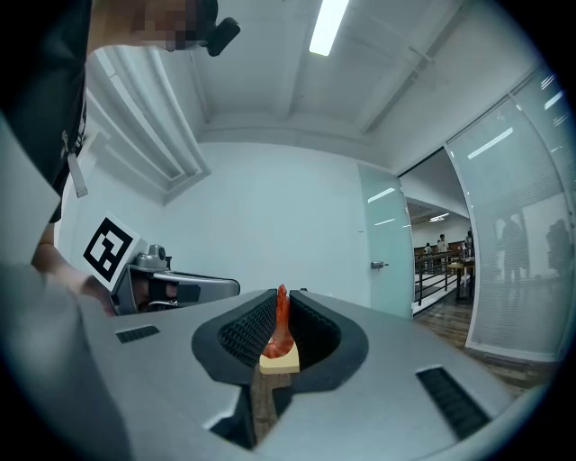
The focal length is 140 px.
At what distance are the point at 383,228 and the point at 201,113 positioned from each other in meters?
3.033

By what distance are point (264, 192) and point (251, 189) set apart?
0.140 metres

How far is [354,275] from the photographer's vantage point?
1394 mm

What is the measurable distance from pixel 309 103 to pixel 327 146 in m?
0.786

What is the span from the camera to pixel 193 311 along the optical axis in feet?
0.207

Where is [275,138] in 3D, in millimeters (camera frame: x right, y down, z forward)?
(-176, -1310, 1799)

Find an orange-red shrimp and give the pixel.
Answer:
(280, 326)

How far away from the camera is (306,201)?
58.27 inches

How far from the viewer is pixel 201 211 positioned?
4.191 feet

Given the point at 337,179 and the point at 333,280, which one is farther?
the point at 337,179

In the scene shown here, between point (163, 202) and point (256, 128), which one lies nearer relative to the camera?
point (163, 202)

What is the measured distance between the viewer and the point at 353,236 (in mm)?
1487

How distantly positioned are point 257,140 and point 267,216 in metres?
1.207

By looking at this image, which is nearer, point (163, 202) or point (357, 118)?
point (163, 202)

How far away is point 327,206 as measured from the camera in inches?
59.38

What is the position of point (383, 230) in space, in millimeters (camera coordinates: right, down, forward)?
(1226, 51, 1530)

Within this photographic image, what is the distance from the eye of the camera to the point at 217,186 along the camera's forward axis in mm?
1356

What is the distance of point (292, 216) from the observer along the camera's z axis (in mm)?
1419
